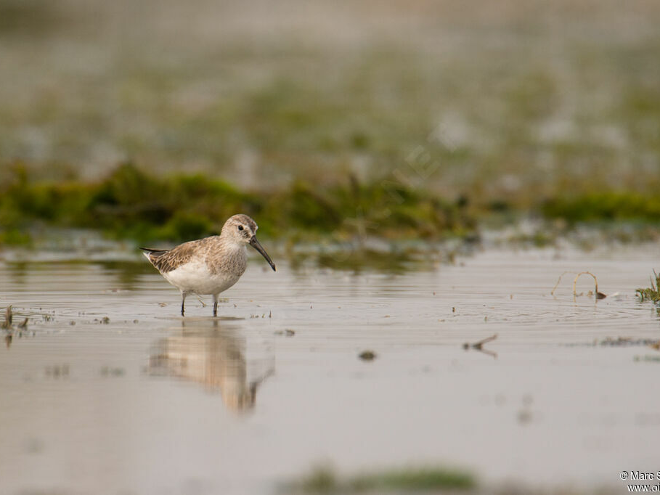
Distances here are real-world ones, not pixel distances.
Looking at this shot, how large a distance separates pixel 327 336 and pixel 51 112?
4695cm

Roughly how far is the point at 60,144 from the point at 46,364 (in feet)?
124

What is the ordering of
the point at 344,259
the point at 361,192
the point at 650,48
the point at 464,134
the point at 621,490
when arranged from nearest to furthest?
1. the point at 621,490
2. the point at 344,259
3. the point at 361,192
4. the point at 464,134
5. the point at 650,48

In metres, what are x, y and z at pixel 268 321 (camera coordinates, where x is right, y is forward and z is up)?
(-0.61, 12.25, -0.73)

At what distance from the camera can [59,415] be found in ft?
25.6

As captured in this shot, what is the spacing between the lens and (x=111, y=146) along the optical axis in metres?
46.2

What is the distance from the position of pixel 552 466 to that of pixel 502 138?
145 feet

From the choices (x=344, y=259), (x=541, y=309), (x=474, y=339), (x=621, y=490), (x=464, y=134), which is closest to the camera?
(x=621, y=490)

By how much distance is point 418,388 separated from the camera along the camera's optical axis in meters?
8.55

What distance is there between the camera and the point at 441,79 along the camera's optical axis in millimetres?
63716

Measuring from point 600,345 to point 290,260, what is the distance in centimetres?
969

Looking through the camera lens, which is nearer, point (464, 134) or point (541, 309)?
point (541, 309)

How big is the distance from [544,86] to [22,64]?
28.9m

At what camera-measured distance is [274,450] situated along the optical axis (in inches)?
274

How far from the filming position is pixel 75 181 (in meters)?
26.6

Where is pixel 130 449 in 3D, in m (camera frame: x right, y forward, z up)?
(-1.13, 6.96, -1.14)

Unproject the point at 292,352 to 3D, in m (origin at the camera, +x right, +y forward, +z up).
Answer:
(-0.30, 10.13, -0.86)

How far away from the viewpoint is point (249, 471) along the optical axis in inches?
257

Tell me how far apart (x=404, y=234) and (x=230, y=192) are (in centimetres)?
370

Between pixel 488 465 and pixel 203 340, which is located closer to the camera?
pixel 488 465

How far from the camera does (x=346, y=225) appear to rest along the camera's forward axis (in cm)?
2347

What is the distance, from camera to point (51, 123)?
53232 mm

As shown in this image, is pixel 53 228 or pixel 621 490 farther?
pixel 53 228
